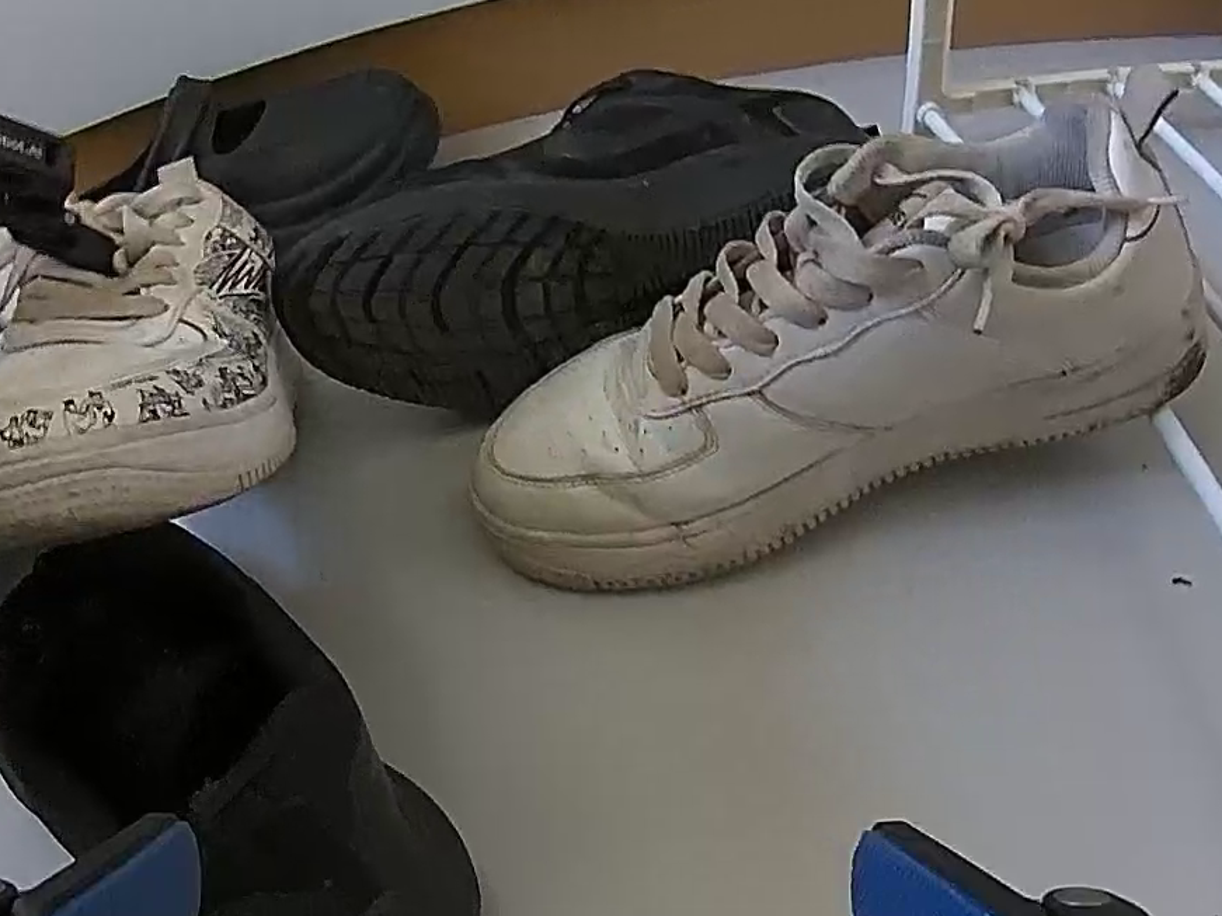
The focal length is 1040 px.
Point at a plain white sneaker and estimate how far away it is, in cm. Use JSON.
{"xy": [842, 378], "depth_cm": 32.0}
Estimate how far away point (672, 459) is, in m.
0.357
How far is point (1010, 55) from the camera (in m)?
0.580
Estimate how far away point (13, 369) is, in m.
0.292
